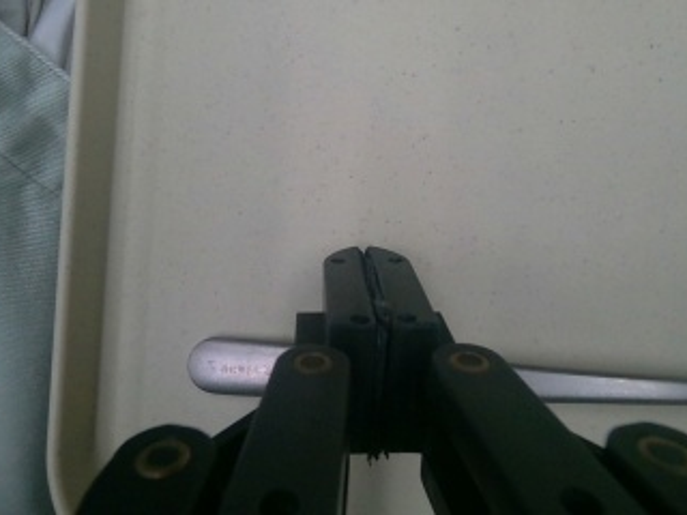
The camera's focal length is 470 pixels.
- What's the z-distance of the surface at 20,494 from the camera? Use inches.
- 8 inches
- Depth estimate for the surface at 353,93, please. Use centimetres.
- 12 centimetres
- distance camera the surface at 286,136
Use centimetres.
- 12 centimetres
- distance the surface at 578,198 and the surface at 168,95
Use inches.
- 4 inches
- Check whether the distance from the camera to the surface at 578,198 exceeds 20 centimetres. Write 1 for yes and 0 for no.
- 0
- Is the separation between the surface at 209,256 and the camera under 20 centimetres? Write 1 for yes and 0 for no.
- 1
